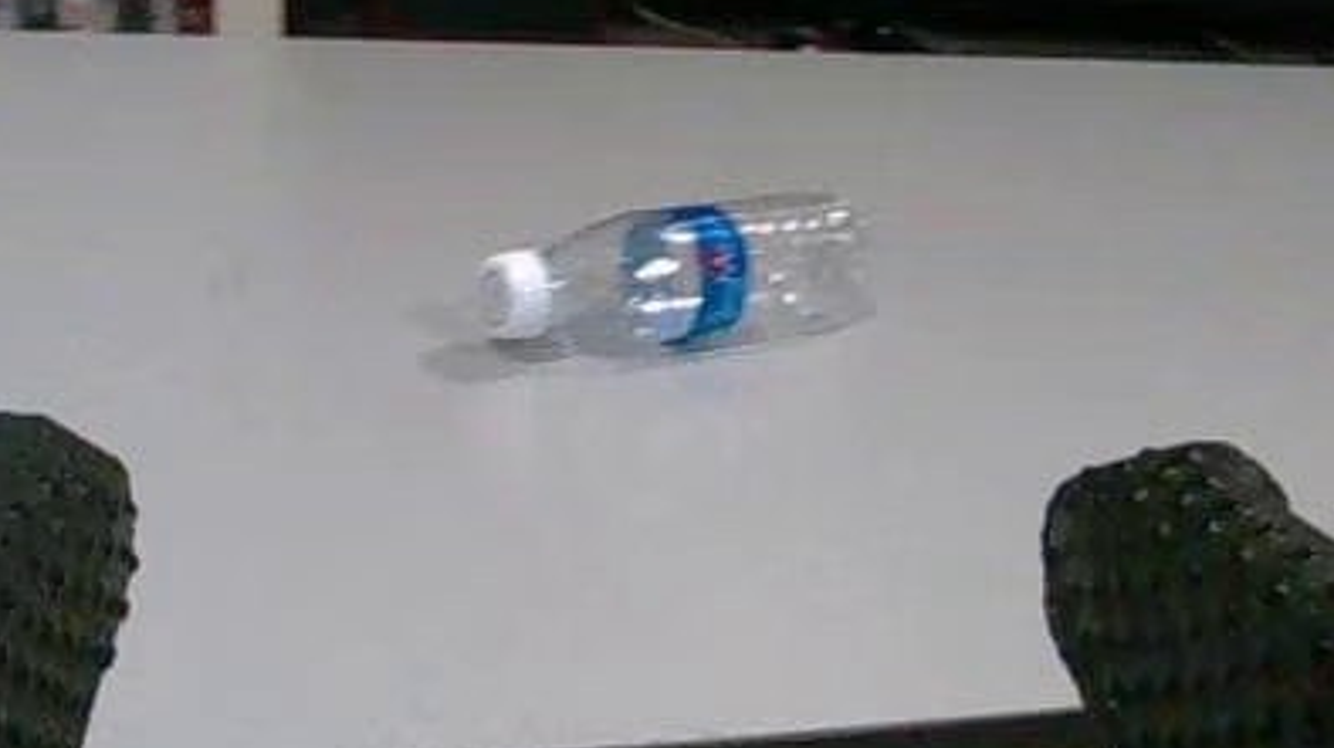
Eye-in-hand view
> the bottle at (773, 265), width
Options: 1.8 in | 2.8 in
1.8 in
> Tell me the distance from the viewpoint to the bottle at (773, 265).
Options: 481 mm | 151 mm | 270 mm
481 mm
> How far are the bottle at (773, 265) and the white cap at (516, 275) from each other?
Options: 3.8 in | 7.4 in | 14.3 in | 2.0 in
3.8 in
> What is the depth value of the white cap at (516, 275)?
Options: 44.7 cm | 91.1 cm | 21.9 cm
44.7 cm
